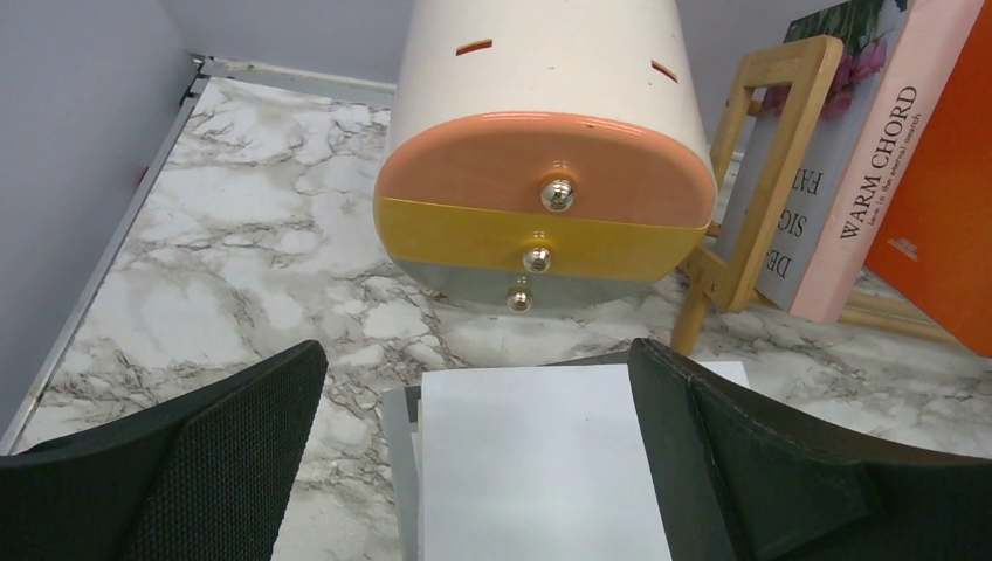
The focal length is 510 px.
Camera's-eye view: which sideways move, left or right, would risk hitting the plant-cover book at pixel (903, 35)? Format: JSON
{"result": "right"}

If you covered the right half of this photo with your hand, would most of the orange book at pixel (931, 248) still be visible? Format: JSON
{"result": "no"}

To keep clear of the plant-cover book at pixel (903, 35), which way should the gripper head, right or left, from the camera's view? Format: JSON
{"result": "left"}

Is the orange book at pixel (931, 248) inside a full-height crop that spans from the image's right edge to the gripper? Format: JSON
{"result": "yes"}

Cutting away the image from the top down, is the orange book at pixel (931, 248) gone before the plant-cover book at pixel (903, 35)? Format: JSON
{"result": "no"}

